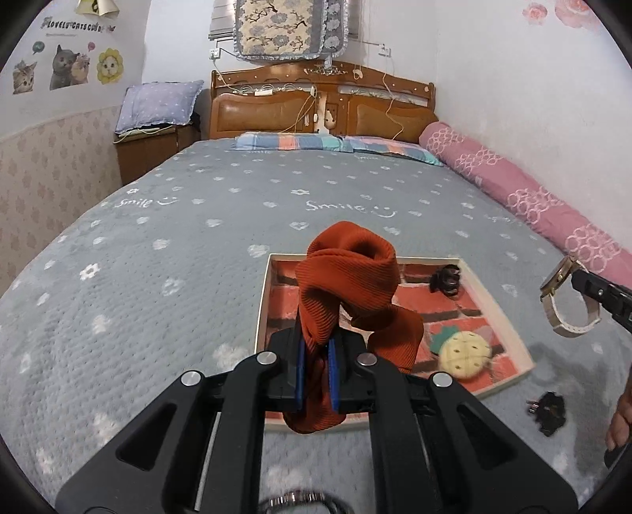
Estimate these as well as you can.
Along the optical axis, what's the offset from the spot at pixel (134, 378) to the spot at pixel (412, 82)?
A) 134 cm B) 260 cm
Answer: A
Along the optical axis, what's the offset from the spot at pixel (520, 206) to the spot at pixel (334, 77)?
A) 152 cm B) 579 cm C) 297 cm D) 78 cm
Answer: D
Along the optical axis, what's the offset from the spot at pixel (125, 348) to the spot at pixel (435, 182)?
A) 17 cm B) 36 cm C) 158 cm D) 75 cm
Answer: D
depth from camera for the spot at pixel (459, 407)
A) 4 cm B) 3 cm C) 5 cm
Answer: C
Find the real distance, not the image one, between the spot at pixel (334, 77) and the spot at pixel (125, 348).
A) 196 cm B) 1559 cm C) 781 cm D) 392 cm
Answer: A
